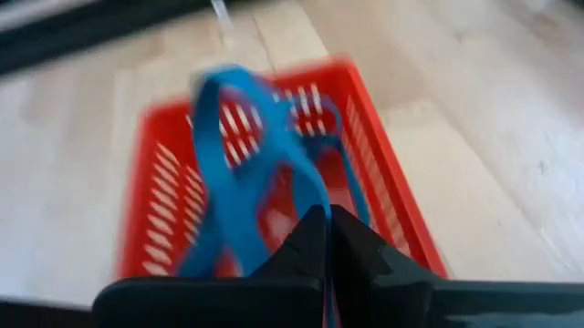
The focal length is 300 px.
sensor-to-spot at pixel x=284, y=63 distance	22 centimetres
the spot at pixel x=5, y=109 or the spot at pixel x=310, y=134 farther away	The spot at pixel x=5, y=109
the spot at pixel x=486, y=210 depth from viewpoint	15 centimetres
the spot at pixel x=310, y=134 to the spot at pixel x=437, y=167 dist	7 centimetres
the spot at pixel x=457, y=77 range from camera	19 centimetres
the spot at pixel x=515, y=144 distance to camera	16 centimetres
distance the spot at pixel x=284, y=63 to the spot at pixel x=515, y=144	16 centimetres
